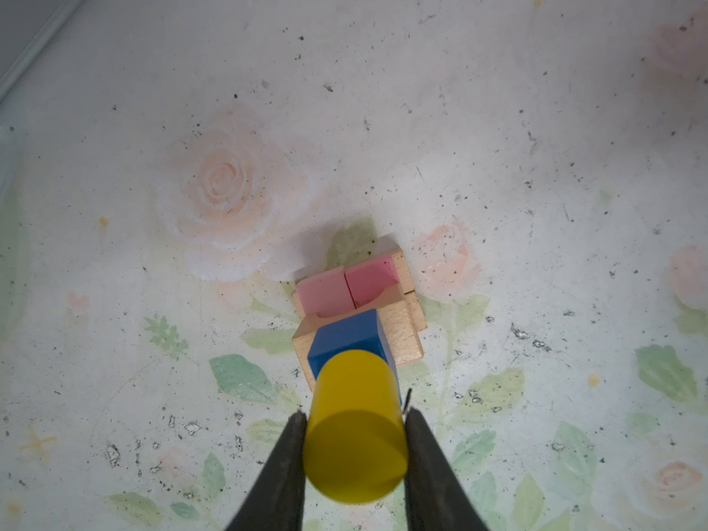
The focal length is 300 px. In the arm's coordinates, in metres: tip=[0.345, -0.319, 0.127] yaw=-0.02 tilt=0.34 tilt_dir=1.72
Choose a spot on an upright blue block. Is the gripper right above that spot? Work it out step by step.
Upright blue block: pixel (346, 340)
Where the gripper would land: (353, 433)
Offset right in the picture ≈ -0.003 m
Offset up in the picture ≈ 0.018 m
Picture right, in the arm's axes = (cos(yaw), sin(yaw)) = (cos(-0.02), sin(-0.02)) = (1.000, -0.020)
Picture up, in the arm's axes = (-sin(yaw), cos(yaw)) = (0.020, 1.000)
Move = offset right × picture right + offset up × picture up = -0.003 × (1.000, -0.020) + 0.018 × (0.020, 1.000) = (-0.003, 0.018) m
New position = tip + move = (0.345, -0.319) + (-0.003, 0.018) = (0.342, -0.301) m
Length of the move = √((-0.003)² + 0.018²) = 0.018 m
Lined up (within 0.02 m)? 0.018 < 0.02, so yes
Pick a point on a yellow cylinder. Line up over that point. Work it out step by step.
Yellow cylinder: pixel (355, 446)
Where the gripper would land: (353, 433)
Offset right in the picture ≈ 0.002 m
Offset up in the picture ≈ 0.006 m (measured parallel to the ground, though from here the point appears below the landing spot)
Picture right, in the arm's axes = (cos(yaw), sin(yaw)) = (cos(-0.02), sin(-0.02)) = (1.000, -0.020)
Picture up, in the arm's axes = (-sin(yaw), cos(yaw)) = (0.020, 1.000)
Move = offset right × picture right + offset up × picture up = 0.002 × (1.000, -0.020) + 0.006 × (0.020, 1.000) = (0.002, 0.006) m
New position = tip + move = (0.345, -0.319) + (0.002, 0.006) = (0.347, -0.313) m
Length of the move = √(0.002² + 0.006²) = 0.006 m
Lined up already (within 0.02 m)? 0.006 < 0.02, so yes
